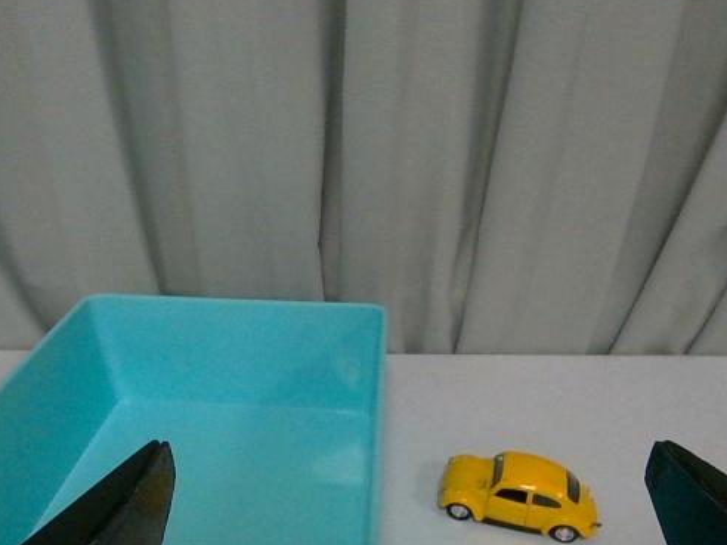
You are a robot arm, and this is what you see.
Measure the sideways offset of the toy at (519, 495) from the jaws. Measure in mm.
103 mm to the right

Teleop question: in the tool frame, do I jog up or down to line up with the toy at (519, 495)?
down

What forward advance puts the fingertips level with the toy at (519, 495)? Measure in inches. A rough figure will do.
about 8 in

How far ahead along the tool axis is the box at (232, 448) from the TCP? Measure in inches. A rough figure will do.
about 11 in

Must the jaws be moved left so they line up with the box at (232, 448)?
yes

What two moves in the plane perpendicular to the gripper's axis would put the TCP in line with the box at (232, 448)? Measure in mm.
99 mm to the left / 247 mm down

